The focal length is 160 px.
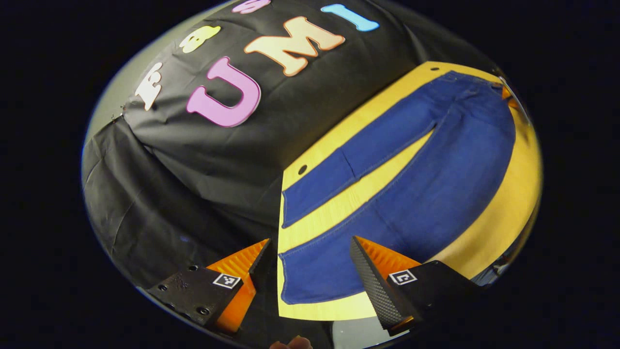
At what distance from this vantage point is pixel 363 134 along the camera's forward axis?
1.533 ft

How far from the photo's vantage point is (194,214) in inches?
24.13

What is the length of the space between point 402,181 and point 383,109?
35.4 centimetres

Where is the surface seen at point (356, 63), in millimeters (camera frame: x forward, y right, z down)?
(427, 182, -506)

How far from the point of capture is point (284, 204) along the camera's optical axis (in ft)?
1.88

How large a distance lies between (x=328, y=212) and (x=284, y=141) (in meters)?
0.41

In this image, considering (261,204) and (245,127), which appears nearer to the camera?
(245,127)

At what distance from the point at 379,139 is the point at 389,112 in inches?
5.48

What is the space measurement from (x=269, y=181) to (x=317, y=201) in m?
0.41

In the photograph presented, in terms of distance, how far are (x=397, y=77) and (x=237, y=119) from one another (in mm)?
727

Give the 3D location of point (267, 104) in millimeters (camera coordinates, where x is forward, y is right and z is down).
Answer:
(516, -162, -315)

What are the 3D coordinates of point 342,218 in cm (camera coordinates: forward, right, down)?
(32.9, 7.4, 10.4)

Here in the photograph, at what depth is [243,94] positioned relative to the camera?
1.512 ft

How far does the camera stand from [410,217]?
0.21 meters

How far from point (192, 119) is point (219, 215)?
59.6cm

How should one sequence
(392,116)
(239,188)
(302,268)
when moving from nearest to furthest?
1. (302,268)
2. (392,116)
3. (239,188)

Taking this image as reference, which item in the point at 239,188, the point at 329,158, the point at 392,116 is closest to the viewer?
the point at 392,116

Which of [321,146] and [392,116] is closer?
[392,116]

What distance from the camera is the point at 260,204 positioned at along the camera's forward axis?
2.918ft

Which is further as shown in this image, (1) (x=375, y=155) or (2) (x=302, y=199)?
(2) (x=302, y=199)

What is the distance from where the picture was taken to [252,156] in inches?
26.06

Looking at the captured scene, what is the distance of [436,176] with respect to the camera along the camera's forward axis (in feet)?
0.69

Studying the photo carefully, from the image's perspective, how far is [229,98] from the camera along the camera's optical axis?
462mm
